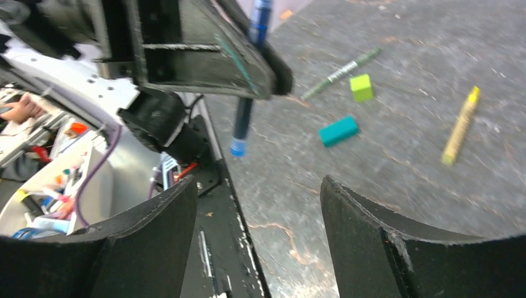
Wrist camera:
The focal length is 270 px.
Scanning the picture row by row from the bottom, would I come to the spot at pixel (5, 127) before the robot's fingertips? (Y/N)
N.
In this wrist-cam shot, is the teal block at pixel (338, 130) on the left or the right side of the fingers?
Right.
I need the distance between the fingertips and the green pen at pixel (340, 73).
0.336 m.
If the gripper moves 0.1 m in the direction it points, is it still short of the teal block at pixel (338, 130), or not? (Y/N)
Y.
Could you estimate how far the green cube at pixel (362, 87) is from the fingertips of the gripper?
0.277 m.
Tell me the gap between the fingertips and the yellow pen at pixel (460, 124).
0.264 m.
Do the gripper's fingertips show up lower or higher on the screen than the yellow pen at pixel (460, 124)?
Lower.
